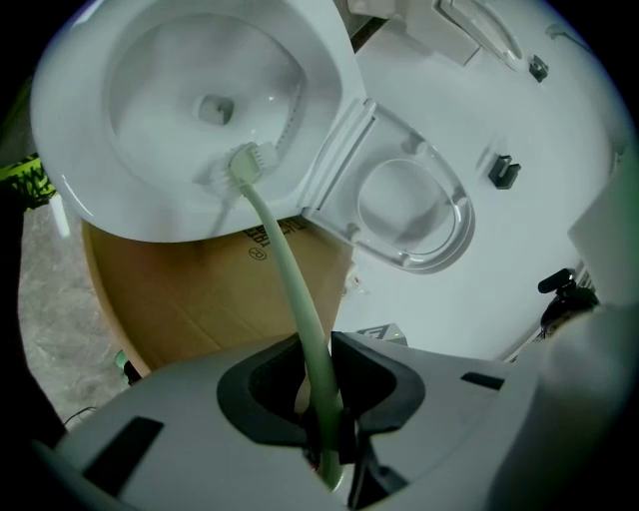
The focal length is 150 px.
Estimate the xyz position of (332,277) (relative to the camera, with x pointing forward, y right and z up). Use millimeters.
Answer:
(386, 38, -51)

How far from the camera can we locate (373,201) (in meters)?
0.45

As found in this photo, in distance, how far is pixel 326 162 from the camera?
349 mm

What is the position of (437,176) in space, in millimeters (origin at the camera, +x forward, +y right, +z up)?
(323, 330, 228)

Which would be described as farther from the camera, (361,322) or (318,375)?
(361,322)

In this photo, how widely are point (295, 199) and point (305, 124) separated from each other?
188 millimetres

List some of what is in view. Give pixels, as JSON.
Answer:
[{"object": "bristles", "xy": [228, 174]}, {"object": "handle", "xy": [295, 298]}]

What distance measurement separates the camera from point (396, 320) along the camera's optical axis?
76.8 cm

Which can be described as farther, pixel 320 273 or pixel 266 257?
pixel 320 273

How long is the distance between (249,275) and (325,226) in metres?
0.29

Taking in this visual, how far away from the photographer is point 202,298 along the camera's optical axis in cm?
17.7

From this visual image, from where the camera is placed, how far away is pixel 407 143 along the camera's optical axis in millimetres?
307

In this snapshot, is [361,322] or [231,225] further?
[361,322]

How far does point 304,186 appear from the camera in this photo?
1.211ft

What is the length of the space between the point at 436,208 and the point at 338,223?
337mm

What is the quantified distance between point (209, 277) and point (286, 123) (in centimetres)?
39.9

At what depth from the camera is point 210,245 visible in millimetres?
240

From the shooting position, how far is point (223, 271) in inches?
8.77
